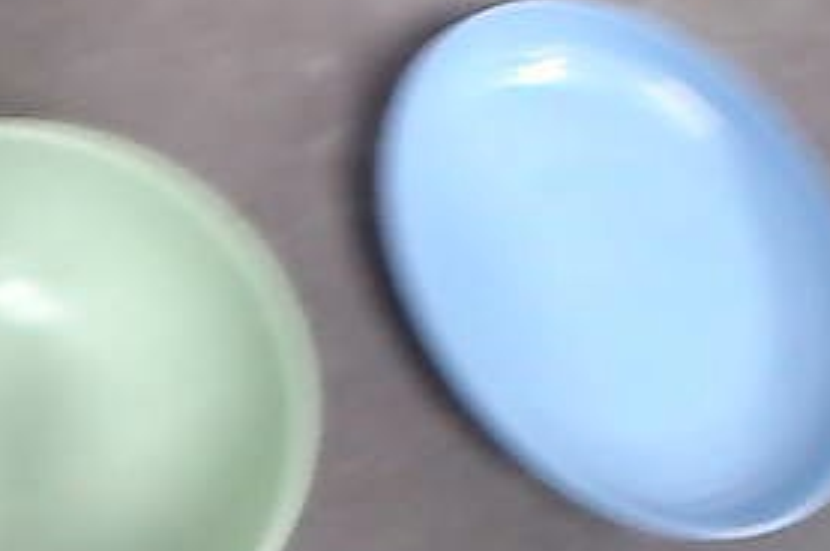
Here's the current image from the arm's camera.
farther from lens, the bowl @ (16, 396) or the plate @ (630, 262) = The plate.
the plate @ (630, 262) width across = 20.0 centimetres.
